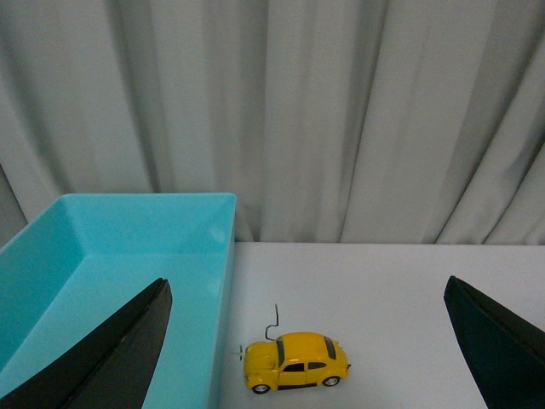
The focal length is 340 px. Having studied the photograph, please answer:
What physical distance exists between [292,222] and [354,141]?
0.15m

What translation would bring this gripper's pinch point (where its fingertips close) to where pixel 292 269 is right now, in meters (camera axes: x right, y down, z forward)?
(0.021, 0.066, 0.394)

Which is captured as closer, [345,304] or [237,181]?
[345,304]

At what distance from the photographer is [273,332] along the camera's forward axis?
403mm

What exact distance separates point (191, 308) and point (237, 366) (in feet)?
0.32

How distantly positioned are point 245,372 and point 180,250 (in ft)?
0.74

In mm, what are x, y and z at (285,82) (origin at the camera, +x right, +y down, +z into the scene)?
(16, -149, 397)

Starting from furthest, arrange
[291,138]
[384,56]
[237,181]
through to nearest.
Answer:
[237,181], [291,138], [384,56]

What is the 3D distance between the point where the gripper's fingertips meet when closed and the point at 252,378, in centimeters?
26.8

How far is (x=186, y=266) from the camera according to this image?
489 millimetres

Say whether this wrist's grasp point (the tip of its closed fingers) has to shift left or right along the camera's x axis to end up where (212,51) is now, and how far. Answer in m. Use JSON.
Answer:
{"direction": "left", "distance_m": 0.077}

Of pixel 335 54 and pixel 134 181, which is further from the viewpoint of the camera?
pixel 134 181

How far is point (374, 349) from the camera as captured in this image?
1.270 ft

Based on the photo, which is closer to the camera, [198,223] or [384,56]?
[384,56]

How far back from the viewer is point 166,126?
43.9cm

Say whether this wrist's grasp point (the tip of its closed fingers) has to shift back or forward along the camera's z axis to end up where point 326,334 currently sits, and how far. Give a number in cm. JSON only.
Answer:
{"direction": "forward", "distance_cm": 30.1}

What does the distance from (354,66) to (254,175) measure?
19.6 centimetres

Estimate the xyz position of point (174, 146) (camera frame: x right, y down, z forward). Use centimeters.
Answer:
(-13.0, -8.3, 45.2)

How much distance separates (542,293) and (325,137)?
1.214 ft

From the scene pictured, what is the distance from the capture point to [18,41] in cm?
38.7

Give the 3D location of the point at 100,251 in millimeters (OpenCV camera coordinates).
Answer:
(-256, 63, 503)

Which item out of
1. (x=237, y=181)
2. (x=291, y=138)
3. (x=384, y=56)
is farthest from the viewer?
(x=237, y=181)

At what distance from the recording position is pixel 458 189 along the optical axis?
49.8cm

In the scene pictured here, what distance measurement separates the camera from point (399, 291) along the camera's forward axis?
46.3 centimetres

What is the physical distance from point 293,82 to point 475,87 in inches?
8.84

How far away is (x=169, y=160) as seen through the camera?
0.47 metres

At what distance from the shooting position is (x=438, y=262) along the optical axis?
1.694ft
